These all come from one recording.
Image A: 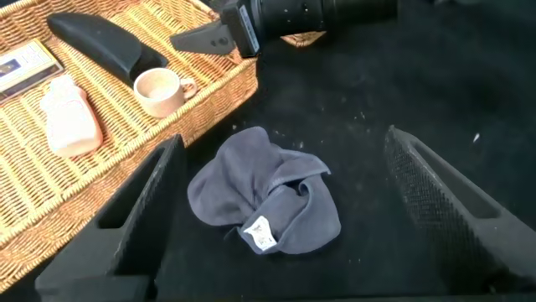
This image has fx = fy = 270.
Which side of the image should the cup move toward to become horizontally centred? Right.
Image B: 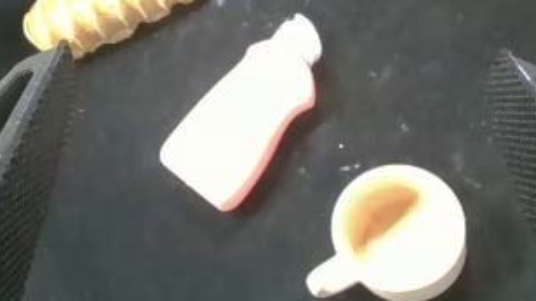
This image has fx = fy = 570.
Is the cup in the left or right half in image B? Right.
